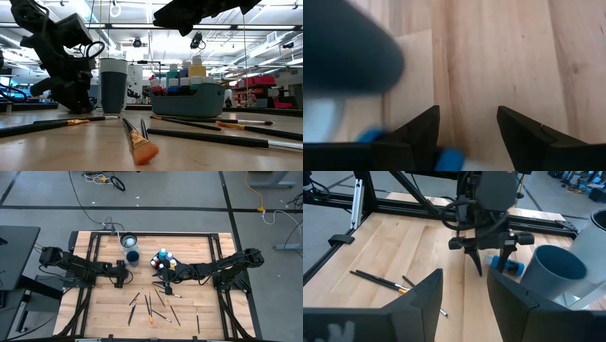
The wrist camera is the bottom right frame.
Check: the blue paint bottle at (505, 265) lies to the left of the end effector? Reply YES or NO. NO
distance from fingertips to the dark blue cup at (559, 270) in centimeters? approx. 25.7 cm
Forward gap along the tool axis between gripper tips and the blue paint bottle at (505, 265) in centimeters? approx. 25.0 cm
